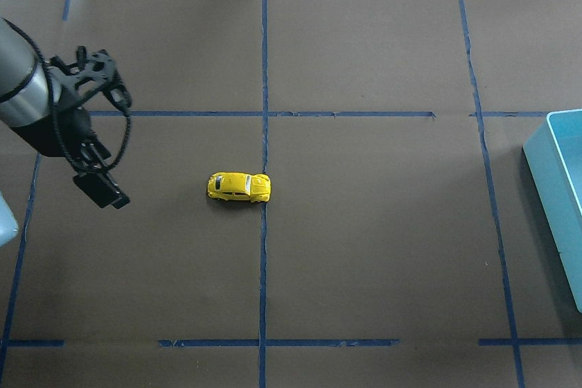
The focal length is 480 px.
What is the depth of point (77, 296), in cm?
78.2
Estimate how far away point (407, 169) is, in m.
0.861
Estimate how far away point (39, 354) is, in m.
0.743
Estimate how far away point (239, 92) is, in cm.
91.5
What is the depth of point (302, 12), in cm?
97.9
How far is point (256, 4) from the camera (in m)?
0.982
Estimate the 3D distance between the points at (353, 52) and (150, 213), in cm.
48.8
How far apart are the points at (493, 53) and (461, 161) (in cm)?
24.6
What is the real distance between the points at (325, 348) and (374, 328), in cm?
8.4
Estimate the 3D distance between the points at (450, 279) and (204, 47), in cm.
61.7
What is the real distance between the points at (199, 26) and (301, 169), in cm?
36.3
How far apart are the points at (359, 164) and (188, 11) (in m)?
0.463
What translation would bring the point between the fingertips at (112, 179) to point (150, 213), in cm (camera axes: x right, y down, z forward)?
1.6, 6.0, 14.5
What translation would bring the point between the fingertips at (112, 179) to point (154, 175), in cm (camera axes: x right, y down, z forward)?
1.6, -0.3, 17.1
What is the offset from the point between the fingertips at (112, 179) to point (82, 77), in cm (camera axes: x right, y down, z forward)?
1.3, -11.6, -14.0
